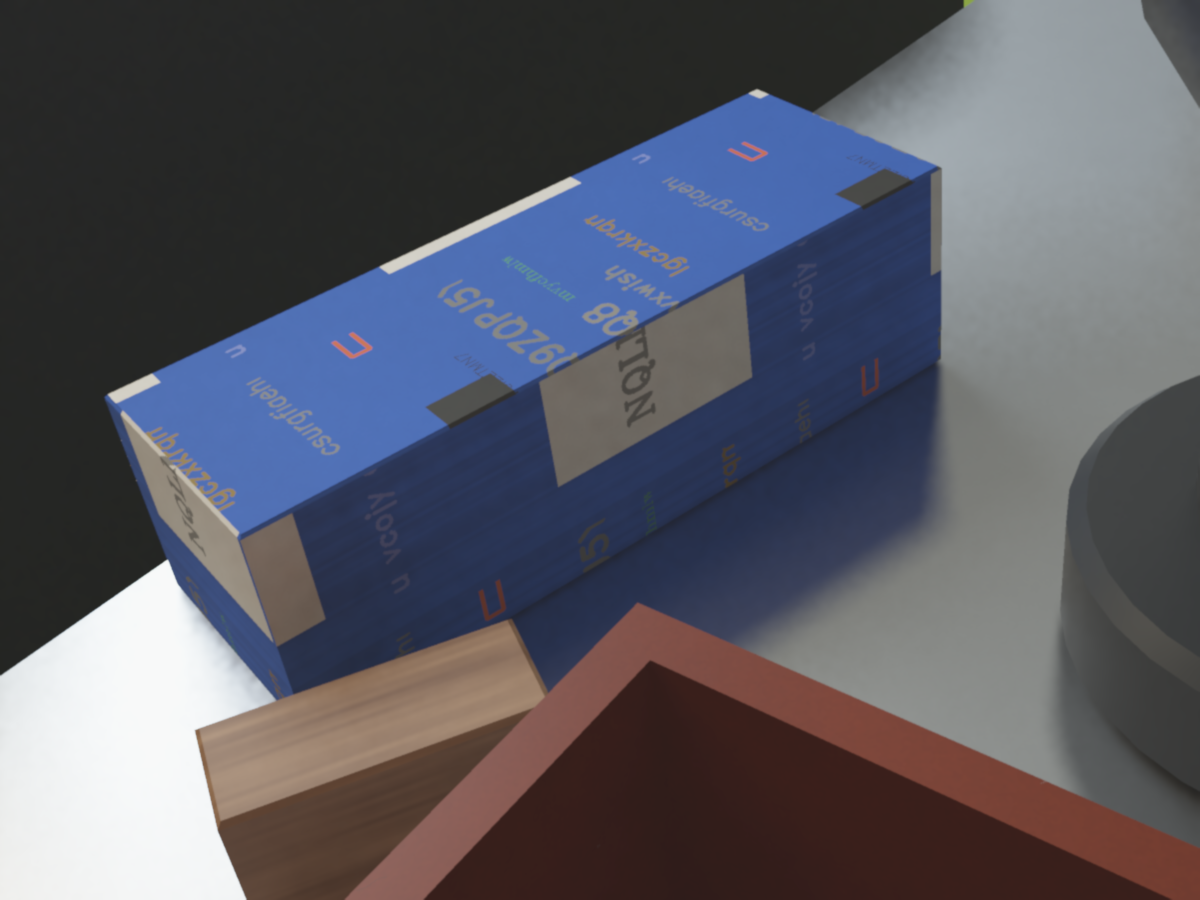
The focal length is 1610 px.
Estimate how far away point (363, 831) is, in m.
0.32
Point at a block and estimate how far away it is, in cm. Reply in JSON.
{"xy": [359, 761], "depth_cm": 31.7}
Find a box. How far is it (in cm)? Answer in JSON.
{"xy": [535, 388], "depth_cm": 36.7}
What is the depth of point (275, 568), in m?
0.34
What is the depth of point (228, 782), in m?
0.32
